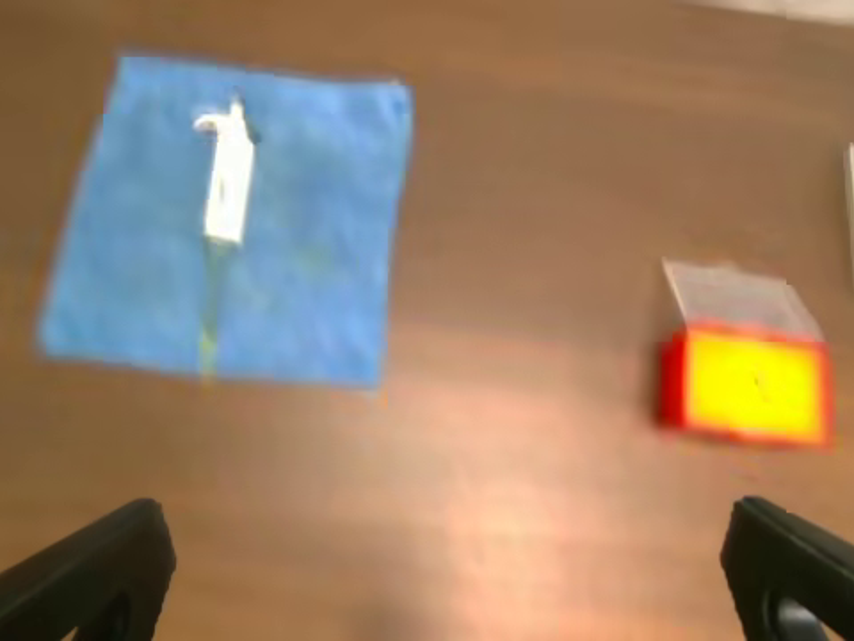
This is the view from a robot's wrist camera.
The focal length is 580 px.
The depth of the tip box at pixel [744, 385] is 466 mm.
The left-right offset of the tip box at pixel [744, 385] with respect to the end effector is 230 mm to the right.
